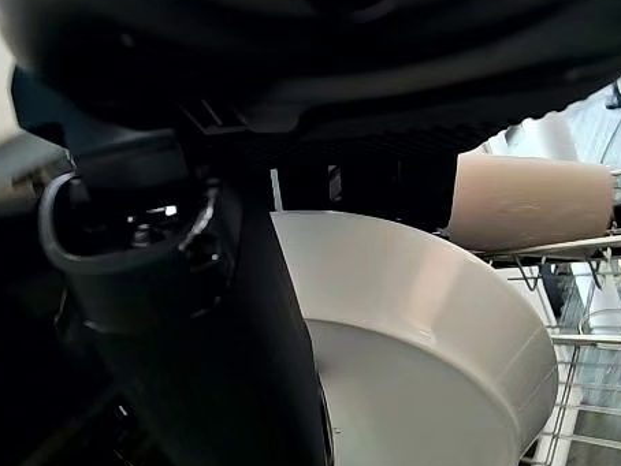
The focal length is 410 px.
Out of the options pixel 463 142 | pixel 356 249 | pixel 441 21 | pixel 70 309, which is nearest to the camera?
pixel 441 21

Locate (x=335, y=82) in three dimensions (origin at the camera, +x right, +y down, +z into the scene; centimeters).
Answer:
(0.3, -1.8, 5.1)

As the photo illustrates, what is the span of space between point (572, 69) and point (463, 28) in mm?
16

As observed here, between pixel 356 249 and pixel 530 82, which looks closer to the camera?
pixel 530 82

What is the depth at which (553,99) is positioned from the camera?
0.188 feet

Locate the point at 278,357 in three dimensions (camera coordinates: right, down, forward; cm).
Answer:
(-0.6, 2.1, 6.9)

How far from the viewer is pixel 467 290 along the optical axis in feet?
0.371

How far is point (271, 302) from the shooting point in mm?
67

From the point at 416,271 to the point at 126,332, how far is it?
74mm

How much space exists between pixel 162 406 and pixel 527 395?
108mm

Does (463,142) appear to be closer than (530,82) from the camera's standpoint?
No

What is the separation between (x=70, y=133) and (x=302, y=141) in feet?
0.105

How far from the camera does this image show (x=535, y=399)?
0.128 m

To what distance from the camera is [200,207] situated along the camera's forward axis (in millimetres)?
56

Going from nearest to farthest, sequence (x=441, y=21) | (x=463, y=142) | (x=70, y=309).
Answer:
(x=441, y=21)
(x=463, y=142)
(x=70, y=309)

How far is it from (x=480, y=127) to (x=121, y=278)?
5.7cm

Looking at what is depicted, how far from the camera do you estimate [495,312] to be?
117 mm

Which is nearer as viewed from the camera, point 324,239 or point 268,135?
point 268,135

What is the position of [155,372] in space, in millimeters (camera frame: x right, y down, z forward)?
(-24, 22, 62)

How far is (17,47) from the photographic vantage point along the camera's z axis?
50 millimetres

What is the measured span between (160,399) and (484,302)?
8.9 centimetres

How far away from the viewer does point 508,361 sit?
116 millimetres

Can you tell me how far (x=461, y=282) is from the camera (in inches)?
4.44
